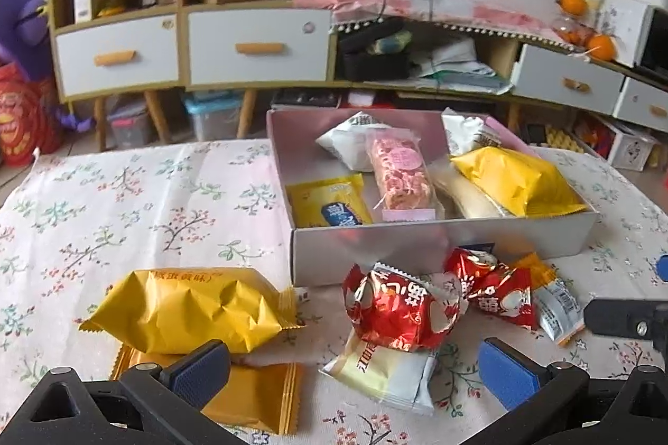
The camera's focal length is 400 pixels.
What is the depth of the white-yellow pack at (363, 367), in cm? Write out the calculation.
Physical size ≈ 5.4 cm
Endpoints: (329, 360), (428, 382)
Size in pixels = √((428 - 329)² + (382 - 360)²) = 101 px
Distance from the camera = focal length · physical size / size in pixels = 400 · 5.4 / 101 = 21.4 cm
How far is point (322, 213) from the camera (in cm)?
27.2
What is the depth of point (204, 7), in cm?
78.2
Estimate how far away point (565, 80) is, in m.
1.050
